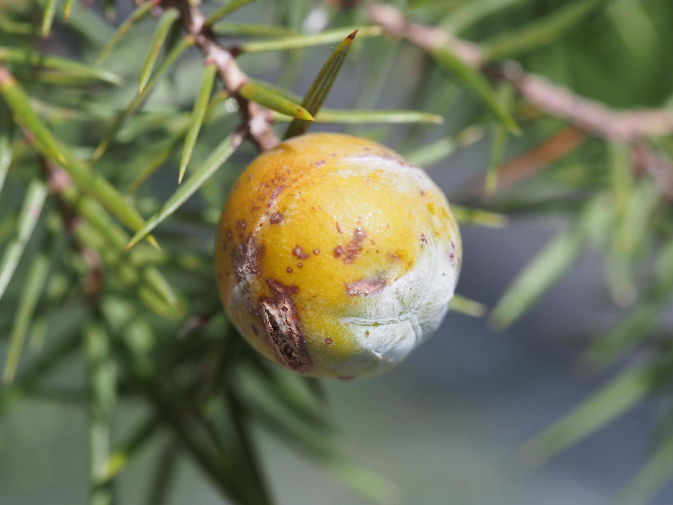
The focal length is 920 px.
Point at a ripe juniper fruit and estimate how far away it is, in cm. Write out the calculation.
Position in the image: (336, 257)
Edges: (242, 173), (429, 333)
Apparent span = sqrt((429 - 242)^2 + (333 - 173)^2) = 246 px
True span ≈ 1.1 cm
Depth = focal length * true span / apparent span = 920 * 1.1 / 246 = 4.1 cm
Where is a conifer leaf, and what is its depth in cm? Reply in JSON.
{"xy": [370, 117], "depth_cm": 5.0}
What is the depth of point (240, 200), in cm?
4.4
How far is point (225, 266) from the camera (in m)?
0.044
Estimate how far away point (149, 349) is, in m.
0.057
